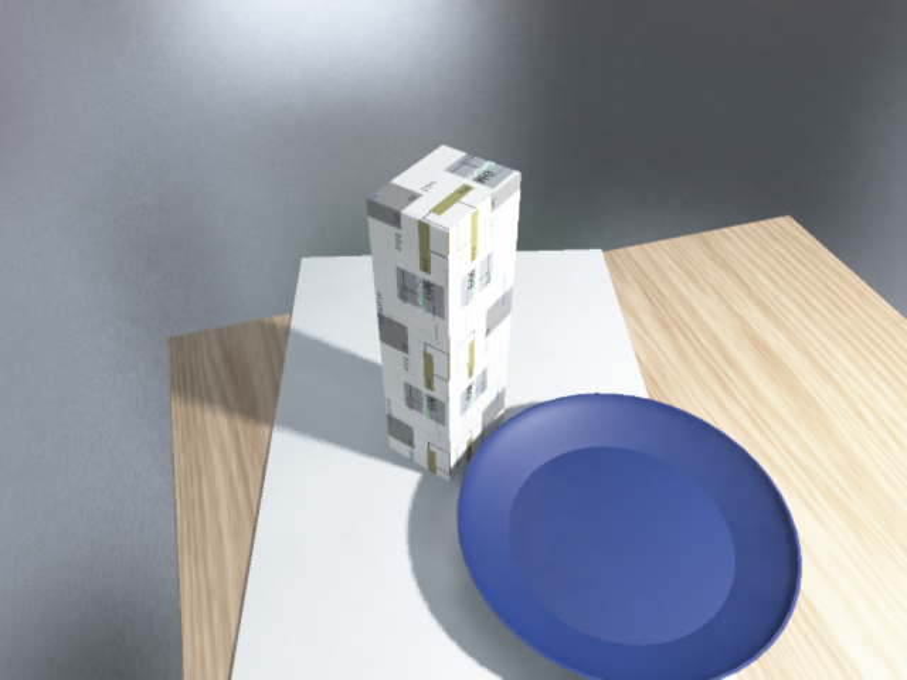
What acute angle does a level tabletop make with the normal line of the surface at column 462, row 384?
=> approximately 0 degrees
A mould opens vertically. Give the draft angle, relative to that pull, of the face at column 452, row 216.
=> approximately 89 degrees
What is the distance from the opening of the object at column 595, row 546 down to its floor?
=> approximately 2.4 cm
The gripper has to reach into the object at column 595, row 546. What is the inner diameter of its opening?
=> approximately 24.5 cm
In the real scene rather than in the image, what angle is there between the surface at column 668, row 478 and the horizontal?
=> approximately 0 degrees
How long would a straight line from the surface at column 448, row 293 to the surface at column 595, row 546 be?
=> approximately 23.3 cm
